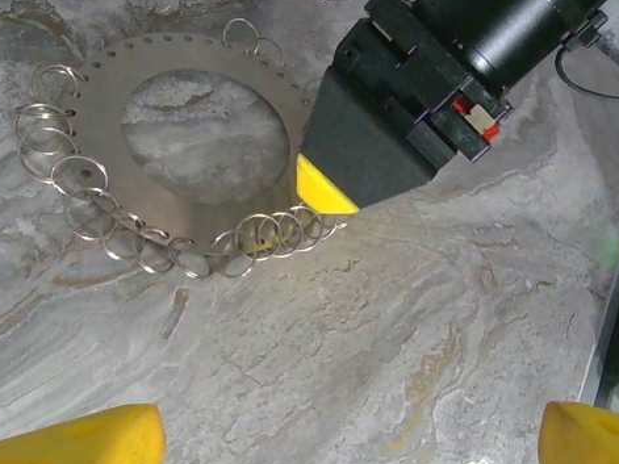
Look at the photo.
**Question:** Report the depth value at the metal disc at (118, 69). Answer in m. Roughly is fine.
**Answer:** 0.27 m.

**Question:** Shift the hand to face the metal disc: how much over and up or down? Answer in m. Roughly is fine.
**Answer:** Move the gripper 0.12 m to the left and 0.04 m up.

